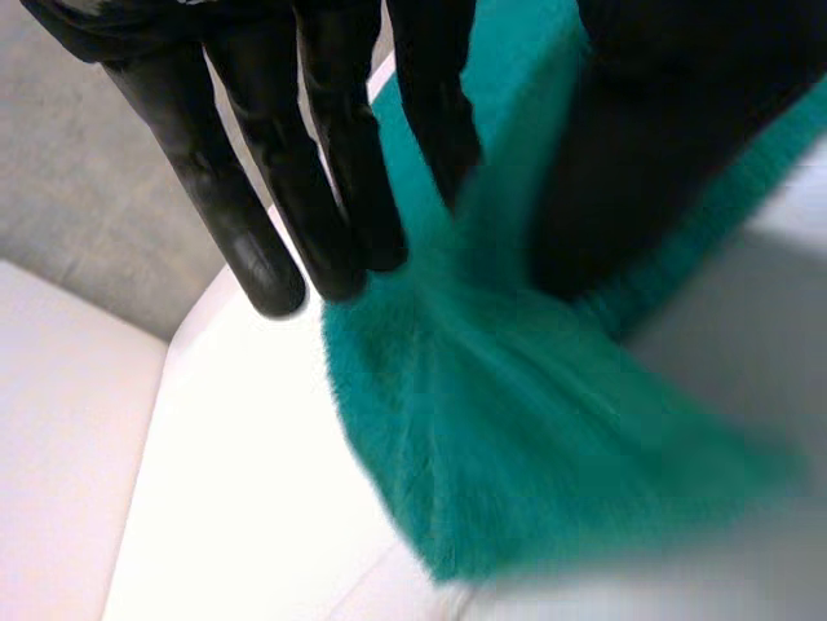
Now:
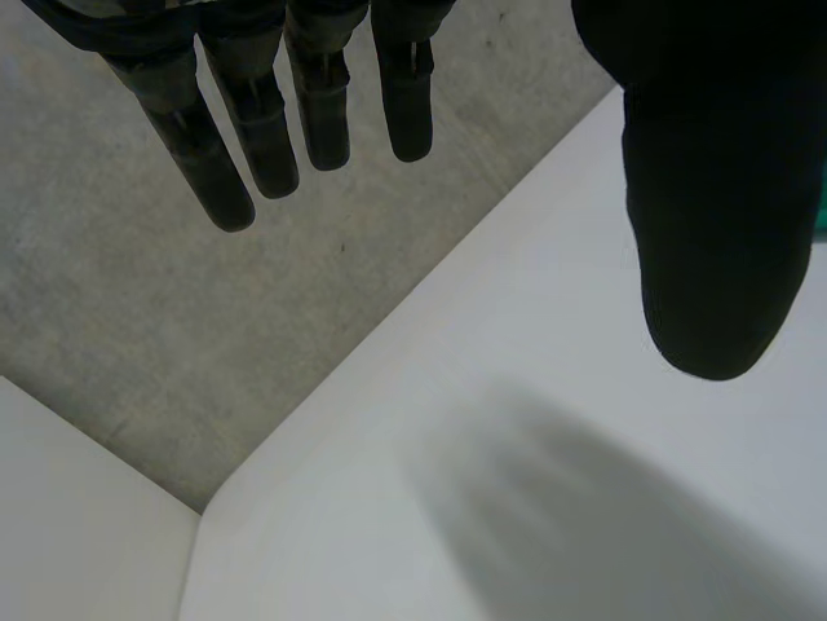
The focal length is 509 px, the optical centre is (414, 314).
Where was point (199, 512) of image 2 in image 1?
[168, 341]
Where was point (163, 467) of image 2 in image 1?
[125, 304]
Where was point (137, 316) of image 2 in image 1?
[58, 151]
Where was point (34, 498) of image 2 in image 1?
out of view
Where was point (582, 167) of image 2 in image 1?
out of view
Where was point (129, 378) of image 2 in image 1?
[68, 218]
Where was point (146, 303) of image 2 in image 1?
[64, 136]
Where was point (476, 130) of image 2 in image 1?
out of view
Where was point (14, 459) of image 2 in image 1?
out of view
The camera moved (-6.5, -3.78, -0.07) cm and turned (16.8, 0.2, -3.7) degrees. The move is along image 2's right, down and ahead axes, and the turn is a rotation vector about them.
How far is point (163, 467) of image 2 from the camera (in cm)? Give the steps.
Same point in image 1: (125, 304)
Lens distortion: small
With the camera's turn undone = (125, 304) rotated by (-16.8, -0.2, 3.7) degrees = (109, 437)
Parallax in x = 109 - 163 = -54 px
Pixels from centre = 109 - 414 = -305 px
Depth = (focal length * move right - pixels from centre * move ahead) / parallax = (509 * (-6.5) - (-305) * (-0.07)) / (-54) = (-3308.5 - 21.35) / (-54) = -3329.85 / (-54) = 61.7 cm
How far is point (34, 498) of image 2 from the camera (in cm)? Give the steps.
Same point in image 1: out of view, so can't triangulate
Depth: about 45.0 cm
